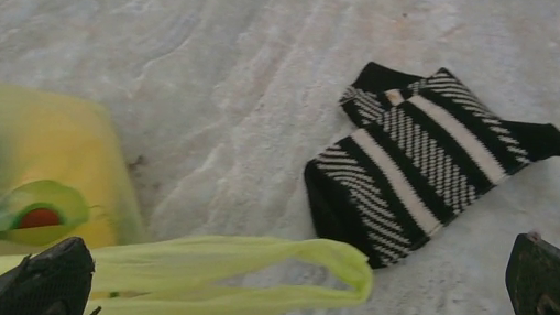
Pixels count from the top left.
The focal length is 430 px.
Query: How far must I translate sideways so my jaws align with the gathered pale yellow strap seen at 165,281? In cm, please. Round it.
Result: left 4 centimeters
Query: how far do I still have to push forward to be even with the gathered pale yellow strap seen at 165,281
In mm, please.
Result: about 31 millimeters
